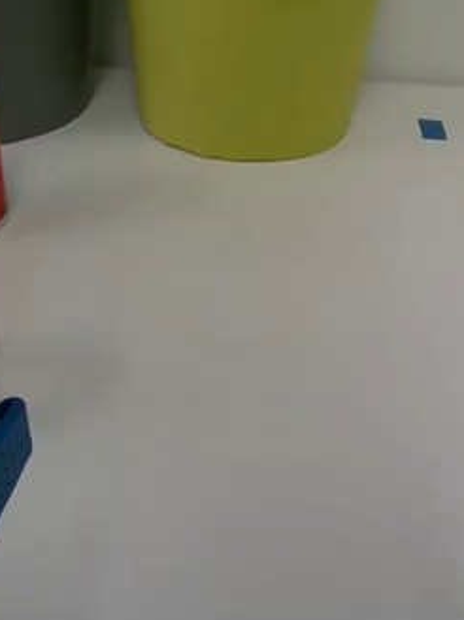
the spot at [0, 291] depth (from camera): 37.3 centimeters
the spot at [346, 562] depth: 25.7 centimeters
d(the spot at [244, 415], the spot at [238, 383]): 1.9 centimeters
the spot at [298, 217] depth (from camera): 43.7 centimeters
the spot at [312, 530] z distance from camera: 26.7 centimeters
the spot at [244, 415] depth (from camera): 30.9 centimeters
